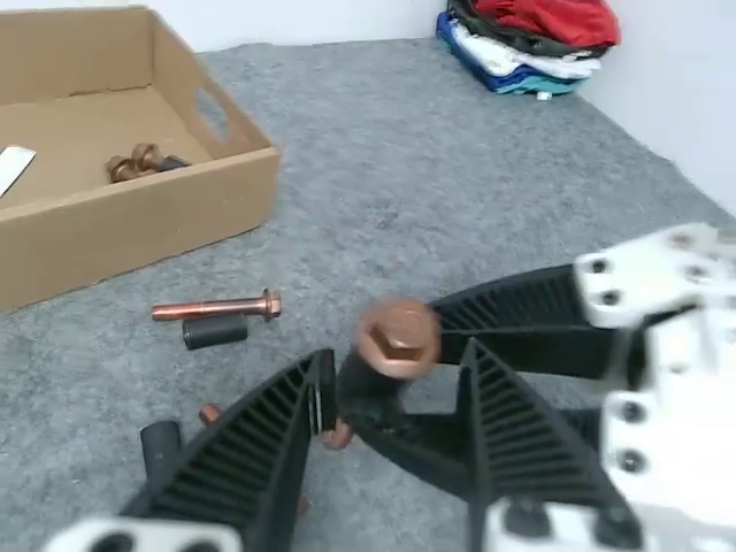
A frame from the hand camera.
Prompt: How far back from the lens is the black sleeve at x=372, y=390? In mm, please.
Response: It's 135 mm away.

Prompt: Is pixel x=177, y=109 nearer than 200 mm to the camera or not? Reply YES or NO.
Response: NO

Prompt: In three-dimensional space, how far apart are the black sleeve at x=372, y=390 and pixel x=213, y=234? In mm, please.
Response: The distance is about 240 mm.

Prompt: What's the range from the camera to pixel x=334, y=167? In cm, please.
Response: Close to 44.7 cm.

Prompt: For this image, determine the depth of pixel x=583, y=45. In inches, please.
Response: Estimated at 25.4 in.

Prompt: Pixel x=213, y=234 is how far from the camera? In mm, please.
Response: Pixel x=213, y=234 sits about 344 mm away.

